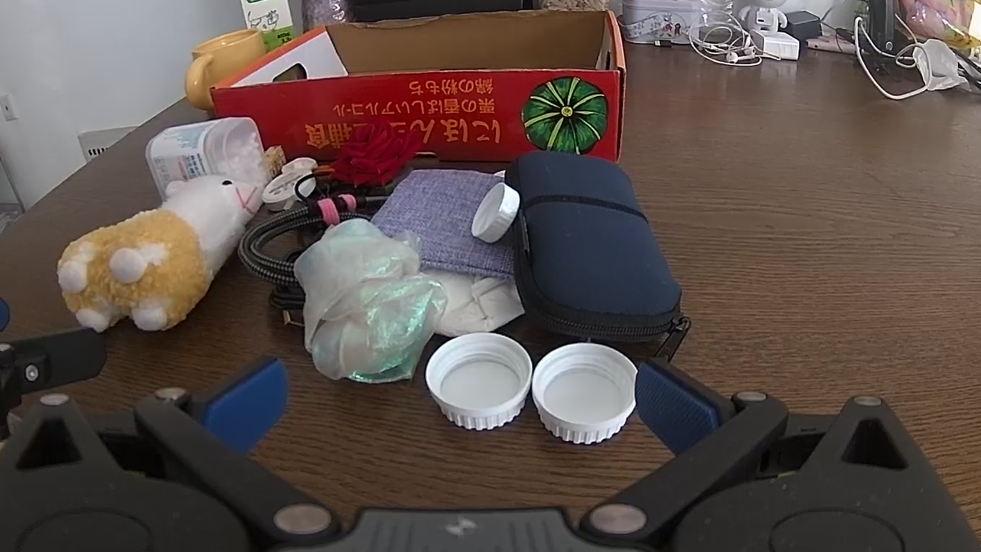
Measuring how far the navy pouch is from the yellow plush toy, with the tape's end hooked on the navy pouch, which way does the tape run across the photo: right or left?
Left.

If the navy pouch were turned to face the yellow plush toy, would it be facing to the left or right in the photo?
Left.

